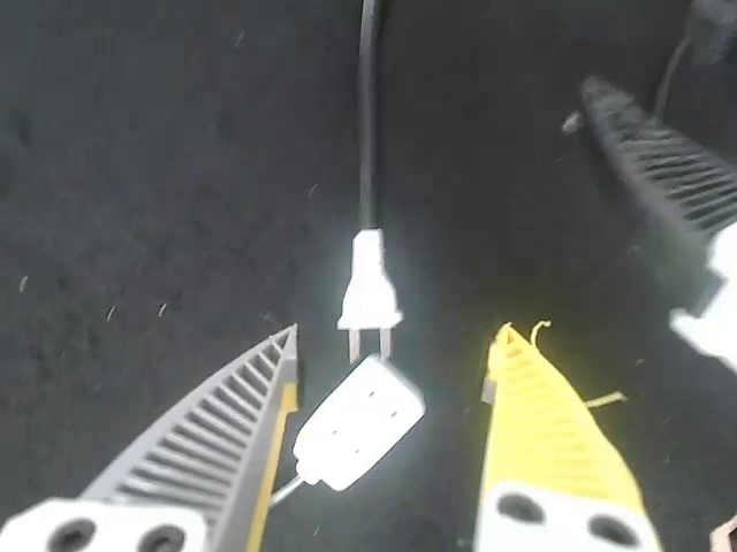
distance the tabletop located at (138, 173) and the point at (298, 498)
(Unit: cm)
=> 15.7 centimeters or so.
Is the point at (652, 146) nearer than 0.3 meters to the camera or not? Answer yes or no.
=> Yes
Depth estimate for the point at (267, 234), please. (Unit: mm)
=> About 225 millimeters.
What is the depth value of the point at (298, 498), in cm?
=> Approximately 22.9 centimeters.
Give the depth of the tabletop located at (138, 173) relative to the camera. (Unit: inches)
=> That's 8.9 inches.
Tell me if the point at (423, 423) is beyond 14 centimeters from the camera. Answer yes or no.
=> Yes
